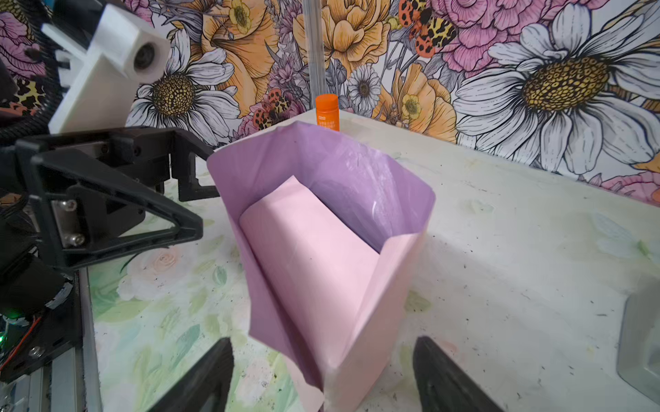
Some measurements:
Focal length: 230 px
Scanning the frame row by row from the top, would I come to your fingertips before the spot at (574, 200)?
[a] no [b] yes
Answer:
[a] no
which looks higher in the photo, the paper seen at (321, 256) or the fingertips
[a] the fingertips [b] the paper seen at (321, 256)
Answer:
[b] the paper seen at (321, 256)
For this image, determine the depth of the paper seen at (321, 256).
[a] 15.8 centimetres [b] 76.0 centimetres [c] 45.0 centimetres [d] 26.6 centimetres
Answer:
[a] 15.8 centimetres
